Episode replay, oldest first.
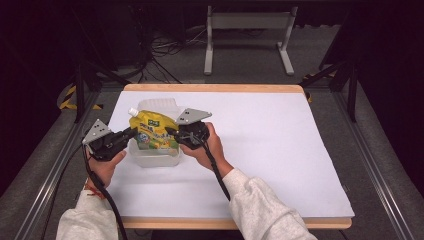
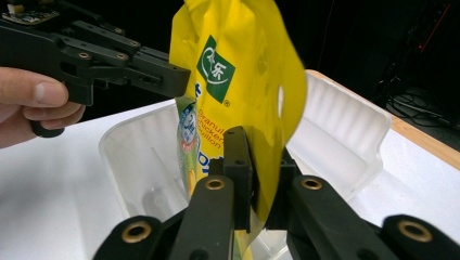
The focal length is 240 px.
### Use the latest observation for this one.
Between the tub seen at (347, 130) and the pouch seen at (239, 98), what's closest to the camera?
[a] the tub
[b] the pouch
b

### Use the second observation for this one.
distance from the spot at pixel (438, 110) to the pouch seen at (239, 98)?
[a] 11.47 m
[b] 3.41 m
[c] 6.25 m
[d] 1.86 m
d

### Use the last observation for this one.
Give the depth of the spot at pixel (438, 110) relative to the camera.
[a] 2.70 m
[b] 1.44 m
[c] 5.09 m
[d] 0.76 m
b

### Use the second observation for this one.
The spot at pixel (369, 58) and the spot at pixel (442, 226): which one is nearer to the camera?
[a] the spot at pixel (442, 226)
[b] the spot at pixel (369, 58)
a

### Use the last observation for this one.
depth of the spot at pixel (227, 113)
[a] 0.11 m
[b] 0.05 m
a

